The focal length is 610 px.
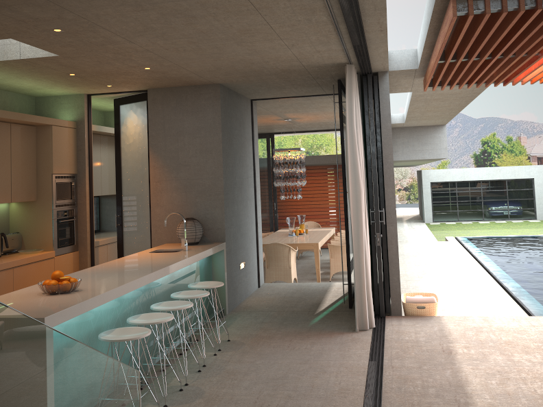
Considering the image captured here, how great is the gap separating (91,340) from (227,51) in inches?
114

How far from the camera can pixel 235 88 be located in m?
8.21

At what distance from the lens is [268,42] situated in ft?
18.0

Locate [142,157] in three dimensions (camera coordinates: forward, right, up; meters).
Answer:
(8.36, -1.79, 0.63)

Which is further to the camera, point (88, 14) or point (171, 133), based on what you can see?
point (171, 133)

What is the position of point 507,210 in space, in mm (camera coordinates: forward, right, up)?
(31392, 12132, -314)

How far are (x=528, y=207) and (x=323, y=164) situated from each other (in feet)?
56.1

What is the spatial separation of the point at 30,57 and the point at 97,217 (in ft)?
16.3

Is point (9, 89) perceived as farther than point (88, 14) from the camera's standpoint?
Yes

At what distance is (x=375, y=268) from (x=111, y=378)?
594 centimetres

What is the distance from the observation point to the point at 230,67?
6666 mm

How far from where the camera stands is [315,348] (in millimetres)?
6180

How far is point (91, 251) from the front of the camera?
27.3 feet

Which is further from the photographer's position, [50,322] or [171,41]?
[171,41]

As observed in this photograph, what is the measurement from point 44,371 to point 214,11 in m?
3.44

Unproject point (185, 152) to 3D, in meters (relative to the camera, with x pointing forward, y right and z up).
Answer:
(7.89, -1.13, 0.67)

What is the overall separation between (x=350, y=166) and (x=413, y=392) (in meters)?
2.60

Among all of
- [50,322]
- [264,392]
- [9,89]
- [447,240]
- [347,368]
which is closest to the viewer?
[50,322]

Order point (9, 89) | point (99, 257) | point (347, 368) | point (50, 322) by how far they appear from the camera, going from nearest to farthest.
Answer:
point (50, 322), point (347, 368), point (9, 89), point (99, 257)

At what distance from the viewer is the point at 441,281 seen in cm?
1125

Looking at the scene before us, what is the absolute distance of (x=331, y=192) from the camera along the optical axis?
20289 mm

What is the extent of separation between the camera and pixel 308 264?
45.6 ft

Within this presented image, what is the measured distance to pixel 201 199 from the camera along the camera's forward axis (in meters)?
7.88
